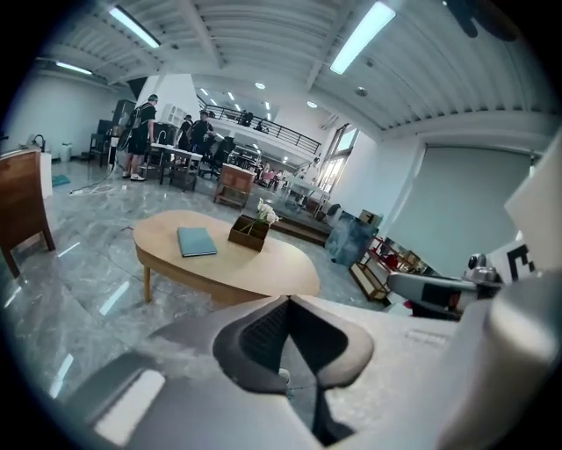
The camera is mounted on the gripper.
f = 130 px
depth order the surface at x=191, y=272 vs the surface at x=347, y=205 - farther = surface at x=347, y=205
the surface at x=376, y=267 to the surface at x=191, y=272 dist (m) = 2.23
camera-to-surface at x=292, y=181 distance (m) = 3.14
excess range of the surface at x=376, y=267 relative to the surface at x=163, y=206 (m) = 0.28
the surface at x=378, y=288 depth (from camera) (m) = 1.39
